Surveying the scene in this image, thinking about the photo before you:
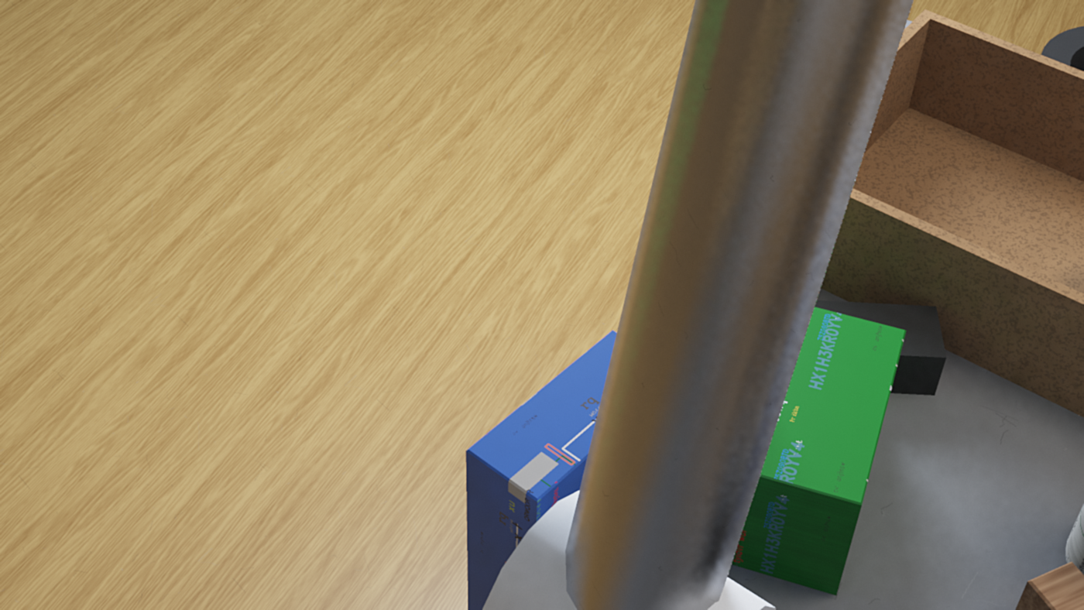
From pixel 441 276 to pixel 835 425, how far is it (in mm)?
1202

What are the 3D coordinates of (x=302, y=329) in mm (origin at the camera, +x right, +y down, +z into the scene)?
(-289, 29, 1834)

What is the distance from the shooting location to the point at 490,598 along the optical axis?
516 millimetres

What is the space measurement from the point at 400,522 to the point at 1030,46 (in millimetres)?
1281

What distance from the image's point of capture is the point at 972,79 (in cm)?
99.7

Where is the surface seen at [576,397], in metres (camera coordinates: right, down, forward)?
(0.014, 0.037, 0.609)

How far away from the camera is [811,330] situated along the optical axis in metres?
0.78

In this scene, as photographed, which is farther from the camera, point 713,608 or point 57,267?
point 57,267

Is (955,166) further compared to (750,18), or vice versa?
(955,166)

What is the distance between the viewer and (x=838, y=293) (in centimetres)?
90.8

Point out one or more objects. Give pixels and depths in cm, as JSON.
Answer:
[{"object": "box", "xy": [821, 452], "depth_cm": 72.5}]

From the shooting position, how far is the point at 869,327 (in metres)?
0.79

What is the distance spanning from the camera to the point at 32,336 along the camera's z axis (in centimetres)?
181.4

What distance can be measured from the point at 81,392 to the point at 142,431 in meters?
0.10

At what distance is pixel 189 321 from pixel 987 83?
3.681 ft

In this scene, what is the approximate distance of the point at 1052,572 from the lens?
736mm

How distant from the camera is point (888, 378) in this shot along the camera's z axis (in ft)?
2.50

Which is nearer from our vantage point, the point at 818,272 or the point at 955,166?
the point at 818,272
